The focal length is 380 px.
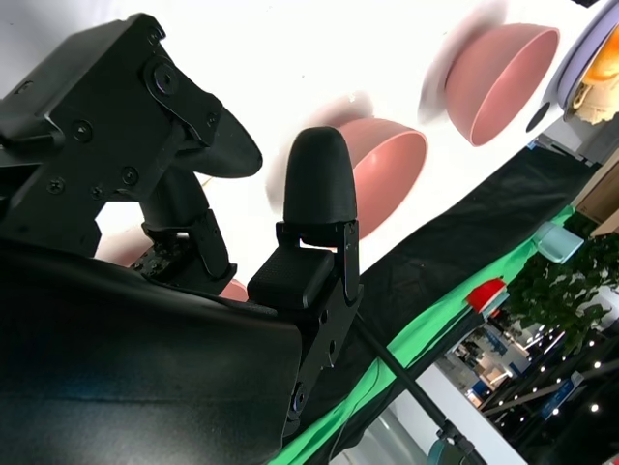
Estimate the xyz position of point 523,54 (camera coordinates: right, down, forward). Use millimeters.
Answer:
(208, -178, 371)

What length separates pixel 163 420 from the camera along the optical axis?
5.9cm

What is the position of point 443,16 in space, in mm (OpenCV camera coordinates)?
(113, -188, 325)

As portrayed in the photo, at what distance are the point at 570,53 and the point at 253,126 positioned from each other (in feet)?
1.823

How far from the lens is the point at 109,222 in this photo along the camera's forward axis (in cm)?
23.5

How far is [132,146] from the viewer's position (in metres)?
0.075

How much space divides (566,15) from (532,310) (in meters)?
3.059

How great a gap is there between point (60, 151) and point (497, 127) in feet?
1.437

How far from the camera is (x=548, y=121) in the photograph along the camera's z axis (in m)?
0.746

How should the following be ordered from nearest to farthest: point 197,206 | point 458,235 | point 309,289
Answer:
point 309,289 < point 197,206 < point 458,235

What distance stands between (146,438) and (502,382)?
5.227 metres

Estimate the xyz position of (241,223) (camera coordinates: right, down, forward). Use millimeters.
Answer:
(-61, -11, 327)

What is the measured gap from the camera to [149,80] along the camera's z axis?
77 millimetres

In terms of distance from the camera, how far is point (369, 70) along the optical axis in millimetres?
308

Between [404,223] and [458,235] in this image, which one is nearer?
[404,223]

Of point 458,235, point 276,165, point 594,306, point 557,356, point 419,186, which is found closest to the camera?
point 276,165

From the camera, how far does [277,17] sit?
223 millimetres

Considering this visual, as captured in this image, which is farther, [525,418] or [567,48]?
[525,418]

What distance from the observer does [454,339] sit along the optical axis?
3.676ft

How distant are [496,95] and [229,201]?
1.034 feet

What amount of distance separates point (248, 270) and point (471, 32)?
323 millimetres

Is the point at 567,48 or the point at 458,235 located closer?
the point at 567,48

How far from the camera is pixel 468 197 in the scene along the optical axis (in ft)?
3.075
